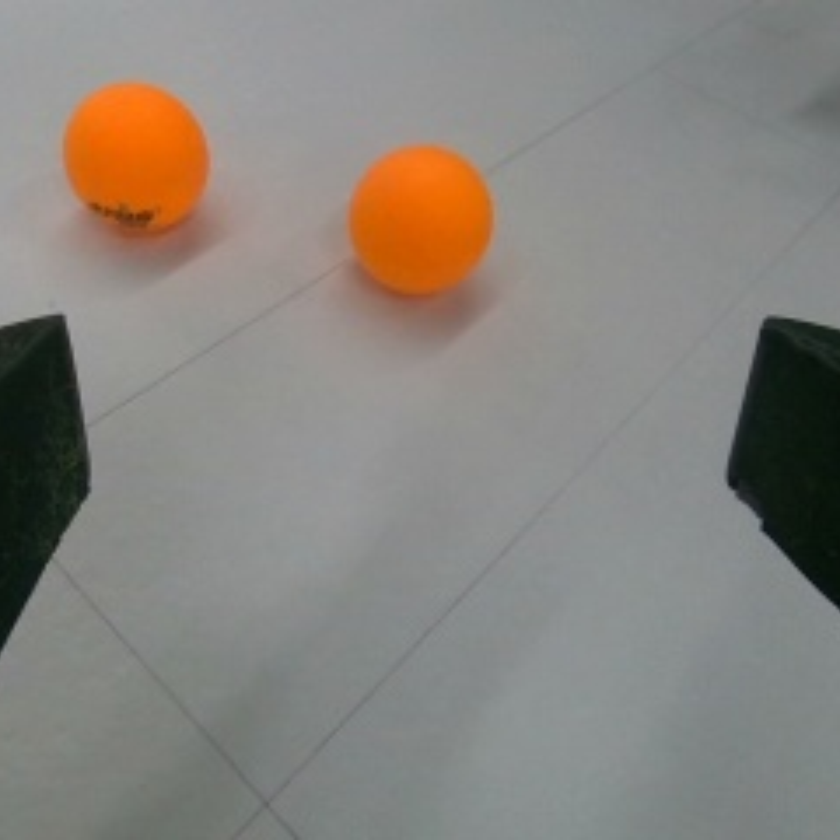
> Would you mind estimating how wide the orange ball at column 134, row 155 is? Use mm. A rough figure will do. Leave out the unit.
39
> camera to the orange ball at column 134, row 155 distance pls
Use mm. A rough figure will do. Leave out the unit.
201
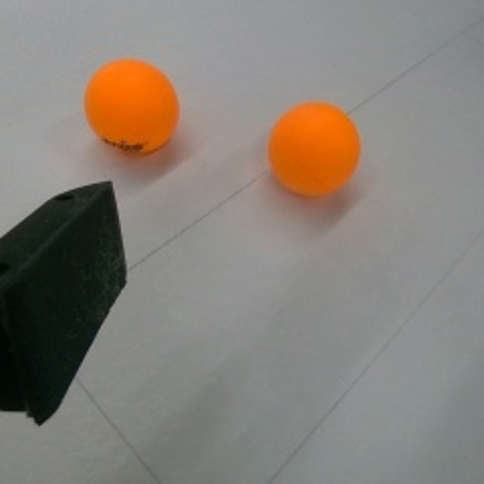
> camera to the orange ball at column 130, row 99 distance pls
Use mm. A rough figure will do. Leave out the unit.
179
